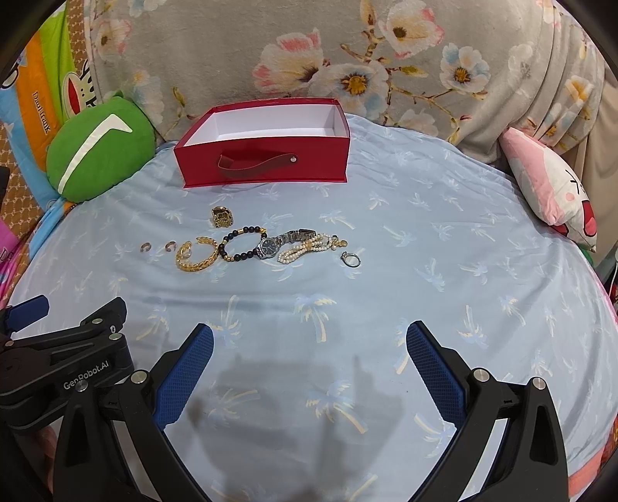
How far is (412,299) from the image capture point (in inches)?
9.88

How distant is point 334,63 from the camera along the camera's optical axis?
1.469 ft

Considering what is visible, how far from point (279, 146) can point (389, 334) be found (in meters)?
0.334

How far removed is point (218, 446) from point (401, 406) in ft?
0.522

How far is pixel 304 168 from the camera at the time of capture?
1.349ft

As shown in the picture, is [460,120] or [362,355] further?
[460,120]

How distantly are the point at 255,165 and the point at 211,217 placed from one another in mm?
115

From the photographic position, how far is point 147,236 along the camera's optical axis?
31.8cm

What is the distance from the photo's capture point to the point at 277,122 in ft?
1.818

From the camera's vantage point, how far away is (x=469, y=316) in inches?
9.08

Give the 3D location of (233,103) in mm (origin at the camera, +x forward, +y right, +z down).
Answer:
(503, -200, -407)

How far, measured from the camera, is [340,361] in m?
0.202

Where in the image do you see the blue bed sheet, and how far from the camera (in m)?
(425,270), 0.281 m

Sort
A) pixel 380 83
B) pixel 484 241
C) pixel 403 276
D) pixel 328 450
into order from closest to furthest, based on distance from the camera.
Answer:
1. pixel 328 450
2. pixel 403 276
3. pixel 484 241
4. pixel 380 83

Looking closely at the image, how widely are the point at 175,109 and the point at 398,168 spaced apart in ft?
2.058

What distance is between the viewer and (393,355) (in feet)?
0.673

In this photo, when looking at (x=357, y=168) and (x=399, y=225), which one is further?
(x=357, y=168)

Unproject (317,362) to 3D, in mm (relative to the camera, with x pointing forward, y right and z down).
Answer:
(201, 6, 92)
